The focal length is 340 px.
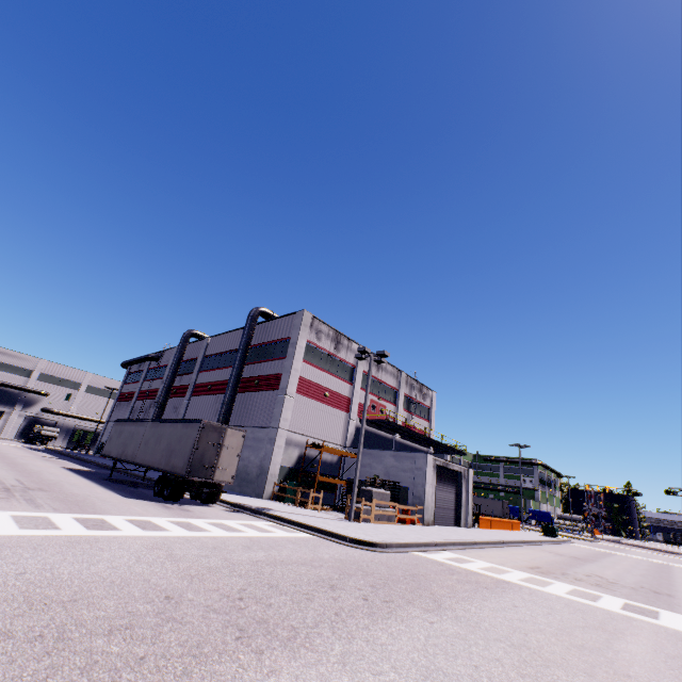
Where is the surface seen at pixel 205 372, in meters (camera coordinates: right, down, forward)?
(-14.77, 3.42, 37.06)

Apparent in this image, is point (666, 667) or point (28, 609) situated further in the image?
point (666, 667)

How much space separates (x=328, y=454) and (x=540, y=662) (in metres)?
24.6

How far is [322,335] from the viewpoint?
101ft

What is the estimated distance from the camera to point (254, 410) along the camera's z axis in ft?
93.6

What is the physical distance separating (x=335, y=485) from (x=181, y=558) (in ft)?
76.3

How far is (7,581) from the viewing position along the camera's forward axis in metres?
5.14

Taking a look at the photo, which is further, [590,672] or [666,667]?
[666,667]

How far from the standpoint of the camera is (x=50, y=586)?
5207mm

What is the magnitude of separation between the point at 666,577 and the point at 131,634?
29254mm

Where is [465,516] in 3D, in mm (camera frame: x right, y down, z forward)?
(10728, 15149, 29469)

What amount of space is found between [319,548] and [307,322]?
19815 mm

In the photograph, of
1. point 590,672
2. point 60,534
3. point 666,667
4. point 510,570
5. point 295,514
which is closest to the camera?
point 590,672

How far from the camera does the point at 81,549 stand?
7.22 m

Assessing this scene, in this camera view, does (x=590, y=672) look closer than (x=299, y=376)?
Yes

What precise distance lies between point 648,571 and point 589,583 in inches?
529

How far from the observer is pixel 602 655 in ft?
20.3

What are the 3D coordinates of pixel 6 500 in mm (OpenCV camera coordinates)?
(-10570, 5041, 10789)

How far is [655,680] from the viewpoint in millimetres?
5508

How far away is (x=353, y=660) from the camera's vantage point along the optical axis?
4539mm

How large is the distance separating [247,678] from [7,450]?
44.7 m

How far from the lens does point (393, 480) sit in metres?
26.7

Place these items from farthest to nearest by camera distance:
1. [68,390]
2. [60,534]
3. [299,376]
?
[68,390] → [299,376] → [60,534]
